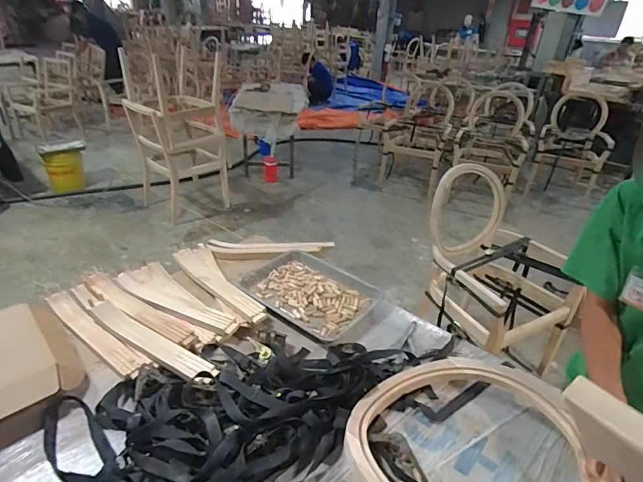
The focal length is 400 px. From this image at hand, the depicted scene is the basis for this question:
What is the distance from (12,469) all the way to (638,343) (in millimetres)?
1265

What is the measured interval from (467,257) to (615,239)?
1232 mm

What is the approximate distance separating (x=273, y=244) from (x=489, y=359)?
791mm

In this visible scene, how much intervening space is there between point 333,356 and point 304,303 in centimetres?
25.8

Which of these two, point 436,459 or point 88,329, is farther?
point 88,329

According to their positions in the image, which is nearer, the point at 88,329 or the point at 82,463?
the point at 82,463

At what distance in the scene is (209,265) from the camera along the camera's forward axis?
1.31 meters

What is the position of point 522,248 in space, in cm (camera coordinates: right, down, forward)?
(97.3, 3.7, 198.8)

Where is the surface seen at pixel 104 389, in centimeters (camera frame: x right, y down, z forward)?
(-49.1, 33.6, 89.7)

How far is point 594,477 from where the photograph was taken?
27.89 inches

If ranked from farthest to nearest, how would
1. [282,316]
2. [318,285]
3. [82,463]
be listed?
1. [318,285]
2. [282,316]
3. [82,463]

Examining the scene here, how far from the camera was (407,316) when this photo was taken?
1.21 meters

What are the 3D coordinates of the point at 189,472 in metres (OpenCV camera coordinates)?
(-0.238, 0.419, 0.722)

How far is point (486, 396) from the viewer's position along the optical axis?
3.180 ft

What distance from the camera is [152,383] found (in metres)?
0.92

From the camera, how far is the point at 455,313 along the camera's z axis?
1.82 metres

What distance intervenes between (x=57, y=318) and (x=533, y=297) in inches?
79.85

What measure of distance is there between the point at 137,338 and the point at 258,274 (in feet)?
1.44

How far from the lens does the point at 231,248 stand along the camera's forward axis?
1.47 m

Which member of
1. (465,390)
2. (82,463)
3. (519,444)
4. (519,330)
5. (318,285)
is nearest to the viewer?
(82,463)

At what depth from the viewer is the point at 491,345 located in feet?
5.29

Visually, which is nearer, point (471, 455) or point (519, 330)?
point (471, 455)

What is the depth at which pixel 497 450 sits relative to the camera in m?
0.85
